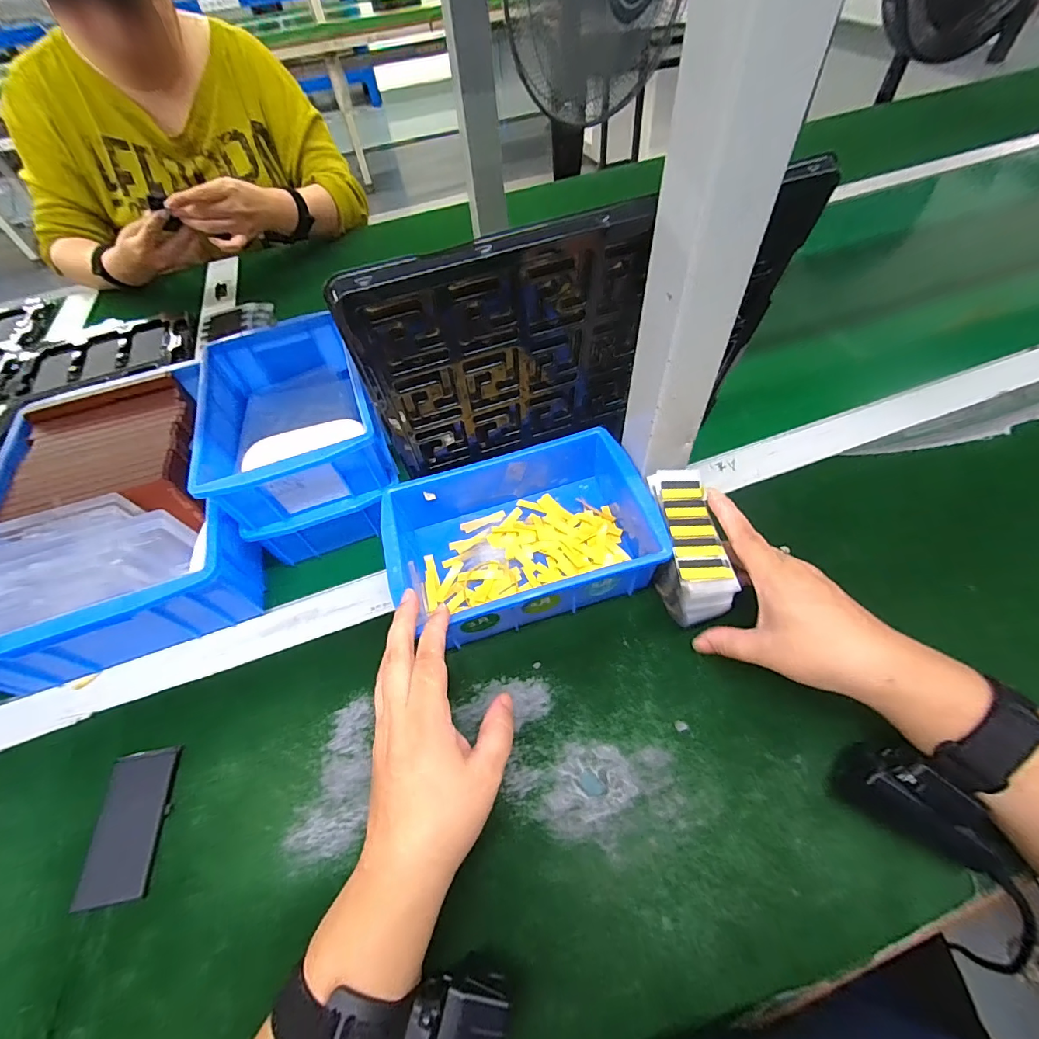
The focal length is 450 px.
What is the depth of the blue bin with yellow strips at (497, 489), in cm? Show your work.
Endpoints: (387, 578), (653, 496)
Real size ≈ 22.8 cm
Size in pixels = √((653 - 387)² + (578 - 496)²) = 278 px
Depth = focal length × real size / size in pixels = 450 × 22.8 / 278 = 36.9 cm
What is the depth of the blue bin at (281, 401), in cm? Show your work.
Endpoints: (188, 489), (382, 430)
Real size ≈ 18.0 cm
Size in pixels = √((382 - 188)² + (489 - 430)²) = 203 px
Depth = focal length × real size / size in pixels = 450 × 18.0 / 203 = 39.9 cm
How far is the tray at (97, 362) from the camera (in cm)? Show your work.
Endpoints: (0, 382), (194, 332)
Real size ≈ 27.4 cm
Size in pixels = √((194 - 0)² + (382 - 332)²) = 200 px
Depth = focal length × real size / size in pixels = 450 × 27.4 / 200 = 61.6 cm
